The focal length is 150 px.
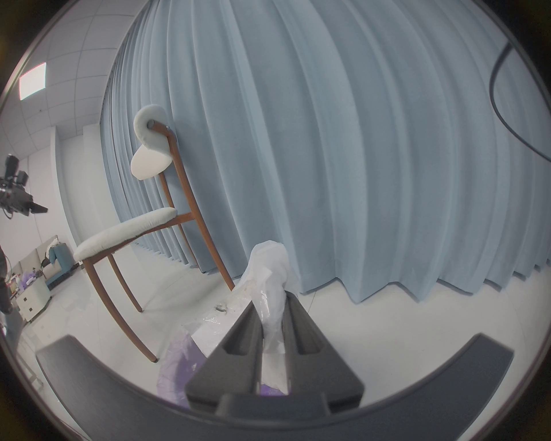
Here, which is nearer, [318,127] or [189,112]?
[318,127]

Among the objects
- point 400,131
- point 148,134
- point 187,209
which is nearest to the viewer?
point 400,131

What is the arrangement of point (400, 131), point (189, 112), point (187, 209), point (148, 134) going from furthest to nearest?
point (187, 209), point (189, 112), point (148, 134), point (400, 131)

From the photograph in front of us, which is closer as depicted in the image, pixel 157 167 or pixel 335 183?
pixel 335 183

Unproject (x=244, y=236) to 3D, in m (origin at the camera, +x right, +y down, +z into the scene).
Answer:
(-0.104, 0.052, 0.493)

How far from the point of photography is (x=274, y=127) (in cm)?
31.8

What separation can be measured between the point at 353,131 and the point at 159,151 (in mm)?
525

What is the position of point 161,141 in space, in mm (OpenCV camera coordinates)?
(-352, -243, 359)

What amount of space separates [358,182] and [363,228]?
0.356 ft

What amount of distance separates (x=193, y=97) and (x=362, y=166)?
0.67 meters

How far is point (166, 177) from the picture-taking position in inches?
24.19

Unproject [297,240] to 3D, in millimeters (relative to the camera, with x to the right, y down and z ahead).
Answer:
(61, 56, 411)

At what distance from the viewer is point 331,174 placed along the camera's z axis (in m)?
0.37

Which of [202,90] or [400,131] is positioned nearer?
[400,131]

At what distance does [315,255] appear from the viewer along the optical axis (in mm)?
437

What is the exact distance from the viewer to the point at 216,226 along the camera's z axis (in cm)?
60.4

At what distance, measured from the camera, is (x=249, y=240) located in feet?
1.65

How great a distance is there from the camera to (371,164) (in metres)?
0.27

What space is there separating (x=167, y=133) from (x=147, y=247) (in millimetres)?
1700

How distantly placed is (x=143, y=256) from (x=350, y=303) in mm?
1893

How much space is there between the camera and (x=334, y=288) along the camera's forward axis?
1.654 feet

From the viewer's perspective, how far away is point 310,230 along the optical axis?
0.41 meters

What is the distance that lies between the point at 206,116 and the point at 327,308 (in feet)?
2.36
